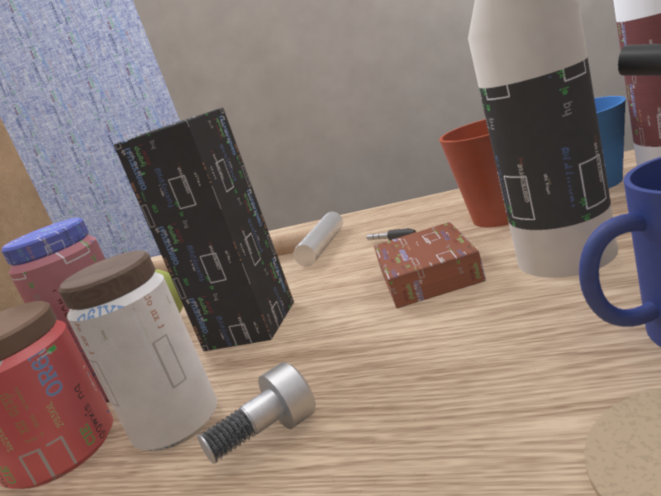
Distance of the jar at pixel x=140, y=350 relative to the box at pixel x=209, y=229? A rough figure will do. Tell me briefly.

Looks like 13 centimetres.

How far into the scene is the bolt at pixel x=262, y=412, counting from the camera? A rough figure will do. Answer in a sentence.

I'd estimate 33 centimetres.

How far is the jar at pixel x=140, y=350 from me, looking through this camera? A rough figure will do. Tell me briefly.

Looks like 34 centimetres.

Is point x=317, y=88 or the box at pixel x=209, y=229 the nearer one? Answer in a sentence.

The box at pixel x=209, y=229 is in front.

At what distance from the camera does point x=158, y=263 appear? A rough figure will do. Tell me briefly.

75 centimetres.

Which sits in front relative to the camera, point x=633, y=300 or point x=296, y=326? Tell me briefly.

Point x=633, y=300, by the look of it.

